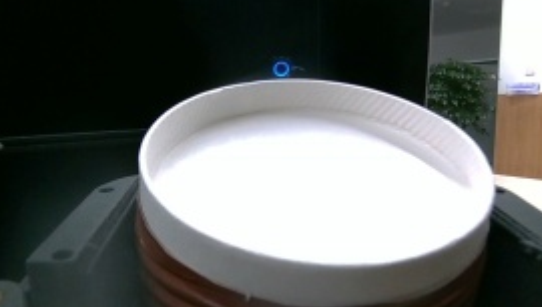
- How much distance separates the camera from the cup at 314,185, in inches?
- 3 in
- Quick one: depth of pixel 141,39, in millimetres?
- 1269 mm
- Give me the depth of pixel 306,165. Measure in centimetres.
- 9 cm
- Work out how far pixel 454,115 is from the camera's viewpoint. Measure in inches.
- 177 in
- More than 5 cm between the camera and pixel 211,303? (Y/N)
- Y
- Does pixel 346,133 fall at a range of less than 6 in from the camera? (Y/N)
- Y
